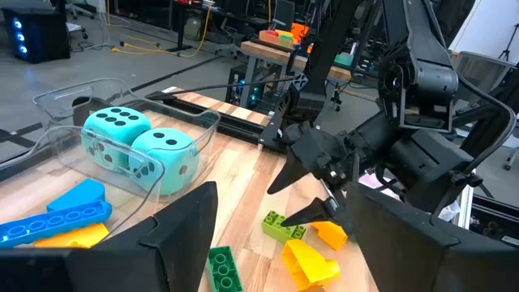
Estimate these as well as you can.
<question>Of the two objects the small green block located at x=224, y=278 and the blue block located at x=36, y=227, which is at the greater distance from the gripper's fingertips?
a. the blue block
b. the small green block</question>
<answer>a</answer>
<question>To avoid the yellow block located at x=85, y=236, does the gripper go right or left?
a. left
b. right</question>
<answer>b</answer>
<question>Which side of the yellow block located at x=85, y=236 is the lime-green building block located at x=284, y=234 on in the image, left or right?
a. right
b. left</question>
<answer>a</answer>
<question>Moving the lime-green building block located at x=284, y=234 toward the small green block located at x=224, y=278: up or down, as seen in the picture?
a. up
b. down</question>
<answer>b</answer>
